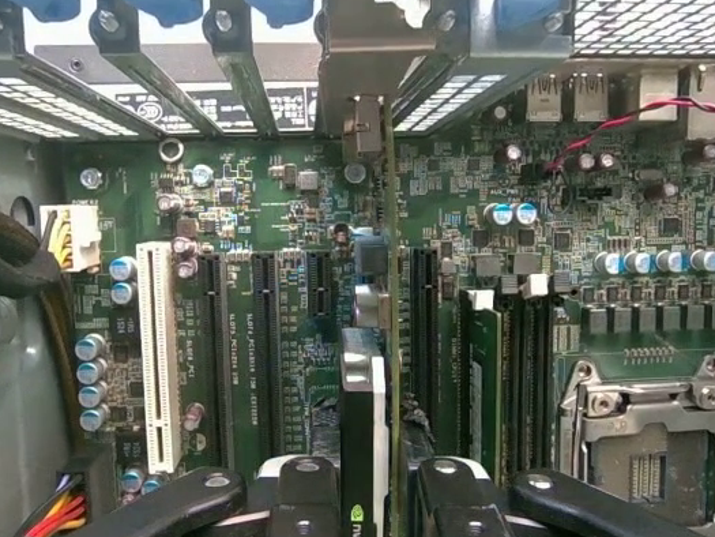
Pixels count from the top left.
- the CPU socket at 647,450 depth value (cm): 22.8
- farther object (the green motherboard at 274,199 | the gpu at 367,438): green motherboard
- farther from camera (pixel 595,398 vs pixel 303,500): pixel 595,398
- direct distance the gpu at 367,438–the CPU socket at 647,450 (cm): 15.7
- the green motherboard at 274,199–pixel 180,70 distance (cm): 6.1
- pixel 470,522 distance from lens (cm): 8.7
